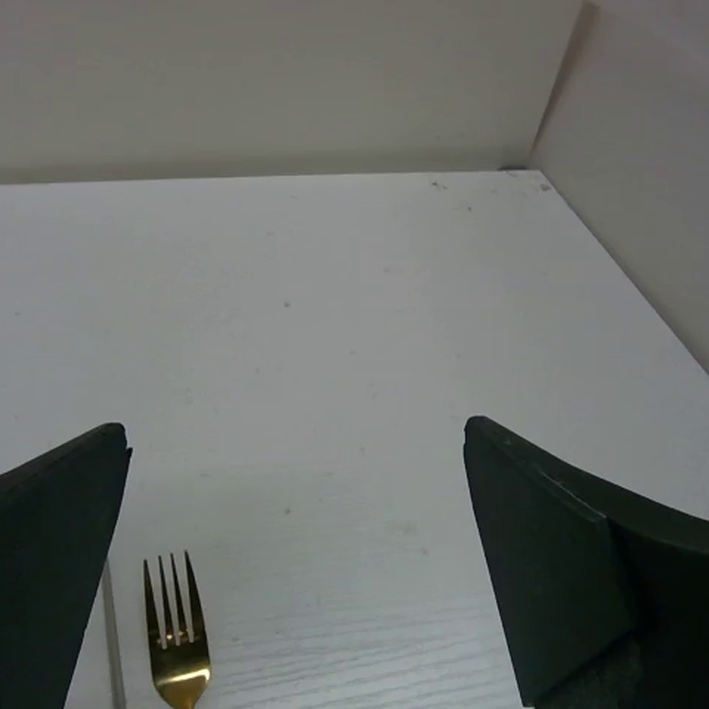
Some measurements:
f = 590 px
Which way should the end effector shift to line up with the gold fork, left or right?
left
